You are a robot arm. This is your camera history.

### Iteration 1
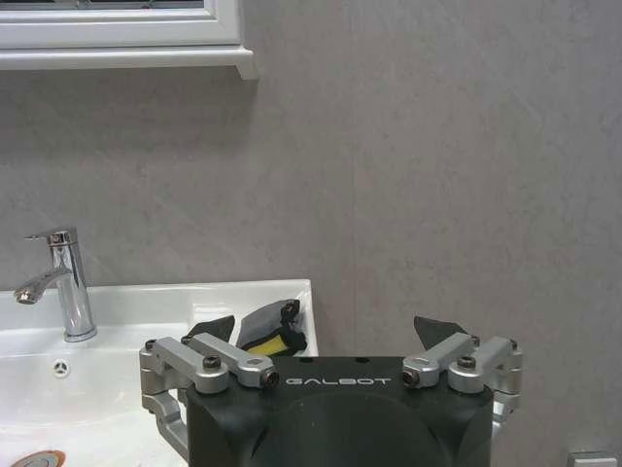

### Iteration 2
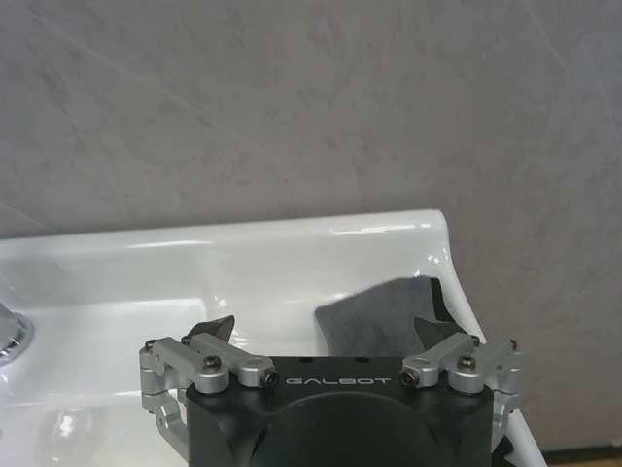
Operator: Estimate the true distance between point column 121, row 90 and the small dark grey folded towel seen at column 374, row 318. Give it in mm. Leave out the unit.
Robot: 244
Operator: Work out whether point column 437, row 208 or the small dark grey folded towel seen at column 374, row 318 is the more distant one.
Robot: point column 437, row 208
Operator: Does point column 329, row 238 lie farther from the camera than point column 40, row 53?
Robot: Yes.
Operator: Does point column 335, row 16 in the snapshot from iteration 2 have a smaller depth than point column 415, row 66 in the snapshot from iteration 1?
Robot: Yes.
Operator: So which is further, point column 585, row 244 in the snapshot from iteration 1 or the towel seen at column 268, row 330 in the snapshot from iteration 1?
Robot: point column 585, row 244 in the snapshot from iteration 1
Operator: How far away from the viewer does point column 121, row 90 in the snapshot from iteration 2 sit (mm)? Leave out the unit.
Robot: 257
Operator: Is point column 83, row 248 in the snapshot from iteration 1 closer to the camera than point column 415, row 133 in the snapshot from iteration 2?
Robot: No.
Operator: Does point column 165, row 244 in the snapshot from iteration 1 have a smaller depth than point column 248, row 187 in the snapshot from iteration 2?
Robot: No.
